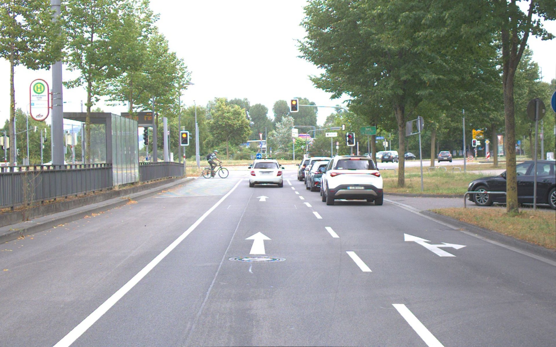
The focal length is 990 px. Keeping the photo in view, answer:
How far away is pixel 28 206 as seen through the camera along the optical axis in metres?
22.7

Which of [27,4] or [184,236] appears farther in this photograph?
[27,4]

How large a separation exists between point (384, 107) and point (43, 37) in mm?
29168

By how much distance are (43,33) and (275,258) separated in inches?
446

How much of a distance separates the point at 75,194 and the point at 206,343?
63.4 ft

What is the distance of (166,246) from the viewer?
56.5ft

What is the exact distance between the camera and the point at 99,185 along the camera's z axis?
30.5m

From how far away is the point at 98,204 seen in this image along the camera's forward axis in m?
29.0

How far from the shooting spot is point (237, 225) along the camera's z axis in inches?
878

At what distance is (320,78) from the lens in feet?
173

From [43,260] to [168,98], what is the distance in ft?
122

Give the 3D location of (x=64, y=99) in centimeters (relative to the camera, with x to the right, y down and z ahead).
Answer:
(-605, -200, 2832)

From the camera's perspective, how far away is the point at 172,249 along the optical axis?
16.6m

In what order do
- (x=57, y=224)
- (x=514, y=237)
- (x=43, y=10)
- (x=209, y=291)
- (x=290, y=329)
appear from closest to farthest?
(x=290, y=329), (x=209, y=291), (x=514, y=237), (x=57, y=224), (x=43, y=10)

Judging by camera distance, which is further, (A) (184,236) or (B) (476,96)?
(B) (476,96)

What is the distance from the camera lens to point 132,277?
12.7m

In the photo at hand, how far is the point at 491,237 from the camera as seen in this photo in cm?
2010

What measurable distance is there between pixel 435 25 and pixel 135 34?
15.0 m

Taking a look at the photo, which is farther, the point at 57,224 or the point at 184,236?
the point at 57,224

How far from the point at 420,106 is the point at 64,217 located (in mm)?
22723

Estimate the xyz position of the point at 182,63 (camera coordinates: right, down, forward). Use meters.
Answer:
(-4.97, -5.62, 52.58)

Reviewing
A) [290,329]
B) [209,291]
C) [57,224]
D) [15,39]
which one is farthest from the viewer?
[15,39]

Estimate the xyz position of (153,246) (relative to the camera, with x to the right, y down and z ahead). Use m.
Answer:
(-2.14, 1.32, 17.26)
